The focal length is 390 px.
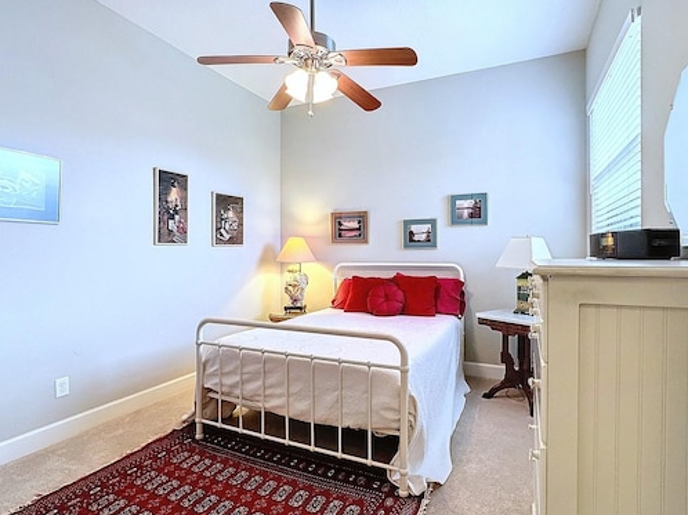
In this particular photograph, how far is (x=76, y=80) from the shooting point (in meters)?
2.62

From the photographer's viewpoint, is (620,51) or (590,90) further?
(590,90)

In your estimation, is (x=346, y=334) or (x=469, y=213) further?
(x=469, y=213)

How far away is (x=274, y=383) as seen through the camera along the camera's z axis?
2.17 metres

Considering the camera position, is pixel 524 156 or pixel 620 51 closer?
pixel 620 51

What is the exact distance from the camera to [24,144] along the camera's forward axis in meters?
2.34

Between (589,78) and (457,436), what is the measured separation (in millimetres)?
2907

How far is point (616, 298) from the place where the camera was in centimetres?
83

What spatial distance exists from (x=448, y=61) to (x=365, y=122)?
1002 millimetres

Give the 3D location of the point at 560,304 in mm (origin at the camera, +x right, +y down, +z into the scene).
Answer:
(499, 109, 870)

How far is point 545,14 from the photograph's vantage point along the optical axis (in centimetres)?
268

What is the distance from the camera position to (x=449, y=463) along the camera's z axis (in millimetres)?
2021

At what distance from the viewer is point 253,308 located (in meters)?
4.18

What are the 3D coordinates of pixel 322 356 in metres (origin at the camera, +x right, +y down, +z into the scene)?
(-0.11, 0.53, 2.03)

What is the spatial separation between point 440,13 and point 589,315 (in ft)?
8.47

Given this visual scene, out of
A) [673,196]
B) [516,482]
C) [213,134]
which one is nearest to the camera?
[673,196]

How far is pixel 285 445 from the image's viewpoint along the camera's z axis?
2.27m

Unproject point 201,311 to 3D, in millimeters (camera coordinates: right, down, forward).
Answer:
(-1288, 492, 3545)

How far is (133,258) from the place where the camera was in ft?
9.77

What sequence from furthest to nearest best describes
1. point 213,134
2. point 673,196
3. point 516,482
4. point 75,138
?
point 213,134
point 75,138
point 516,482
point 673,196

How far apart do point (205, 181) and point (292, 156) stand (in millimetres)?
1201

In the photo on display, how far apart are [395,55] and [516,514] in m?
2.31

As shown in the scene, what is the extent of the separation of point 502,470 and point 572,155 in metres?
2.58
